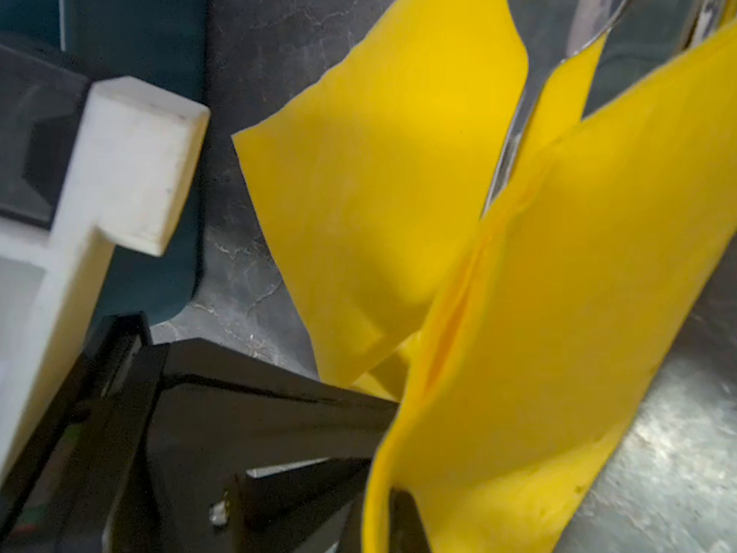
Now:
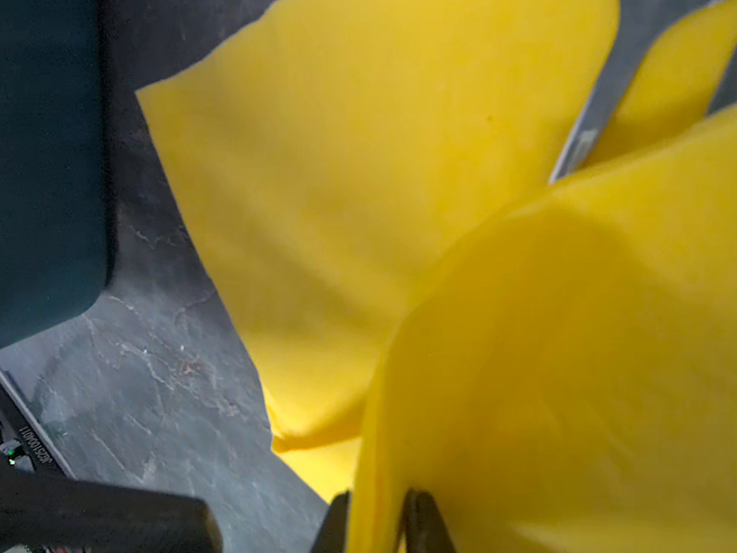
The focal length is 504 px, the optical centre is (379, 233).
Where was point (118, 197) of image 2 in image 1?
[207, 221]
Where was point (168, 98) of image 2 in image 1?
[253, 138]
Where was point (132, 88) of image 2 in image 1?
[228, 134]
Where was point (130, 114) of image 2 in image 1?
[223, 156]
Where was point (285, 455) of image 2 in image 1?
hidden
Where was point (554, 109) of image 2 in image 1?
[497, 122]
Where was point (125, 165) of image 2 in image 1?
[215, 196]
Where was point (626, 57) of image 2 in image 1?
[533, 88]
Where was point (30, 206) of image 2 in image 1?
hidden
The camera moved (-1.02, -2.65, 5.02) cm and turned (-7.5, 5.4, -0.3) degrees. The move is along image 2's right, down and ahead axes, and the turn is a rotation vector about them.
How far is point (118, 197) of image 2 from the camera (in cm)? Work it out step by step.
Same point in image 1: (207, 221)
Lens distortion: small
Corrected for the turn = (207, 221) rotated by (7.5, -5.4, 0.3) degrees = (150, 152)
Shift in y = 152 - 197 = -45 px
Pixels from centre = 152 - 233 = -81 px
Depth = (focal length · move down - pixels from centre · move ahead) / shift = (504 · (-2.65) - (-81) · 5.02) / (-45) = (-1335.6 - (-406.62)) / (-45) = -928.98 / (-45) = 20.6 cm
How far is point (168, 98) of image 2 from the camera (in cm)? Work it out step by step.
Same point in image 1: (253, 138)
Lens distortion: small, but non-square pixels can throw off triangulation
Estimated depth ≈ 14.7 cm
